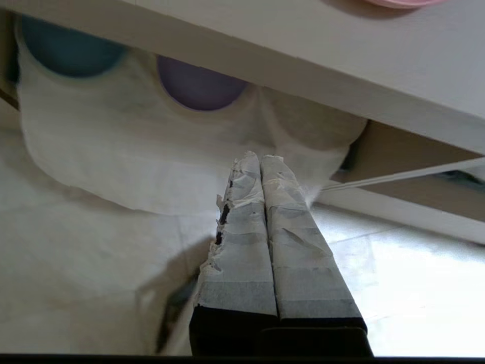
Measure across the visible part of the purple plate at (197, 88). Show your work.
Physical size: about 17.0 cm
Edges: (159, 77), (235, 99)
Size in pixels = sqrt((235 - 159)^2 + (99 - 77)^2) = 79 px
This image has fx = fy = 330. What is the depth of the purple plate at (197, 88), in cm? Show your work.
Distance from the camera = focal length * physical size / size in pixels = 330 * 17.0 / 79 = 71.0 cm
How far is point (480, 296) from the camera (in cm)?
140.2
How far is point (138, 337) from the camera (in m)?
1.092
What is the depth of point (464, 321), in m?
1.376
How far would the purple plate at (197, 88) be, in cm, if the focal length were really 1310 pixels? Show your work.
Distance from the camera = focal length * physical size / size in pixels = 1310 * 17.0 / 79 = 281.9 cm
